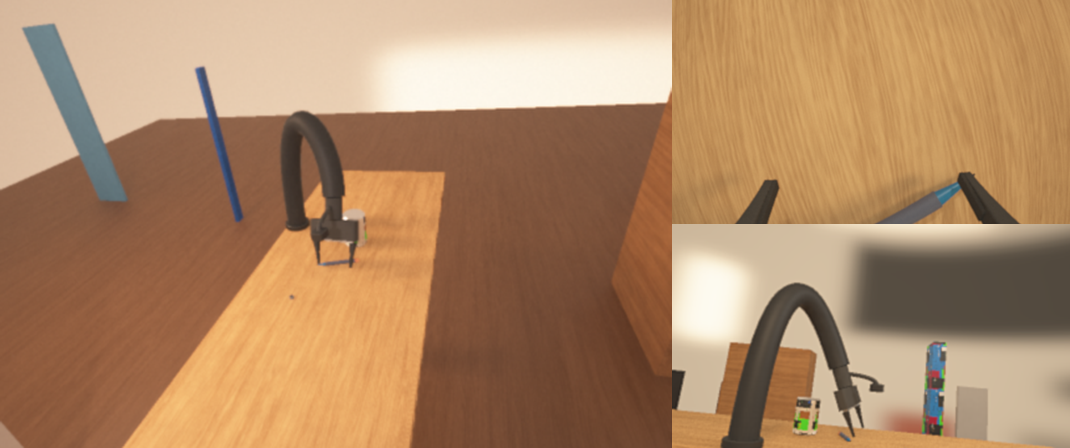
Question: i need the depth for point [737, 70]
A: 149 millimetres
B: 500 millimetres
C: 273 millimetres
D: 916 millimetres
Answer: A

Question: For this image, determine the depth of point [751, 135].
A: 215 millimetres
B: 150 millimetres
C: 105 millimetres
Answer: B

Question: Quick one: depth of point [984, 58]?
A: 311 millimetres
B: 211 millimetres
C: 457 millimetres
D: 144 millimetres
Answer: D

Question: Please tell me the depth of point [879, 101] as seen from the camera.
A: 346 millimetres
B: 225 millimetres
C: 96 millimetres
D: 147 millimetres
Answer: D

Question: How far do you reckon point [737, 70] is from point [676, 126]?
A: 60 millimetres
B: 85 millimetres
C: 120 millimetres
D: 170 millimetres
Answer: B

Question: depth from camera for point [676, 126]
A: 333 millimetres
B: 152 millimetres
C: 728 millimetres
Answer: B

Question: Point [848, 188] — depth?
A: 150 millimetres
B: 224 millimetres
Answer: A

